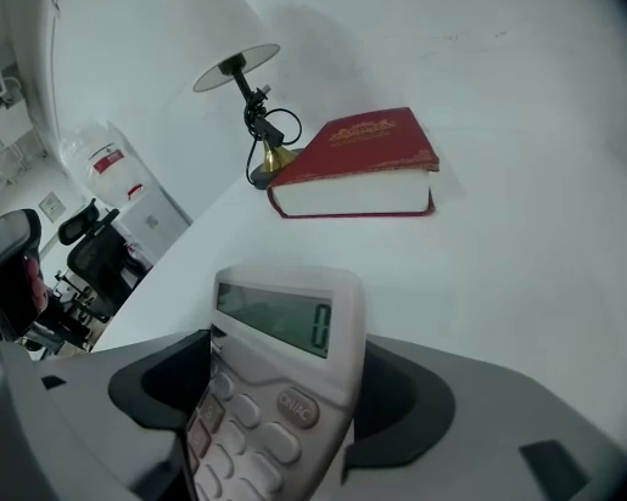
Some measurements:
Question: What's the range from the camera to point (340, 123)? (in centimetres) Write numbers in words.
Answer: Thirty-one centimetres.

Question: What depth does the camera see point (345, 178) at? (in centimetres) Write numbers in words.
Answer: Seventeen centimetres.

Question: What's farther from the viewpoint: point (415, 223) or point (222, 220)?
Answer: Point (222, 220).

Question: Which lies at the greater depth: point (239, 226) or point (407, 179)?
Answer: Point (239, 226).

Question: the camera and point (261, 210) more than 20 centimetres apart? Reply YES or NO.
Answer: YES.

Question: What's the 3D distance point (407, 179) to point (345, 178)? (in centimetres) Write numbers in words.
Answer: Six centimetres.

